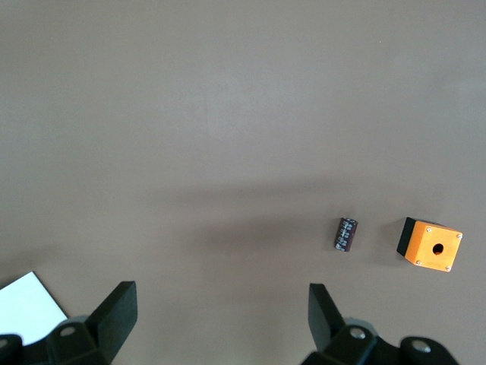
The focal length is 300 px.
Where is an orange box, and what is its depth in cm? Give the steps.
Location: (429, 245)
Endpoints: (421, 265), (435, 223)
Apparent span = √((435 − 421)² + (265 − 223)²) = 44 px
Real span ≈ 8.3 cm
Distance = focal length × real span ÷ apparent span = 300 × 8.3 ÷ 44 = 56.6 cm
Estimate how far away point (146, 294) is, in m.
0.607
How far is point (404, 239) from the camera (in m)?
0.584
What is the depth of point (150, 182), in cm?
57.1
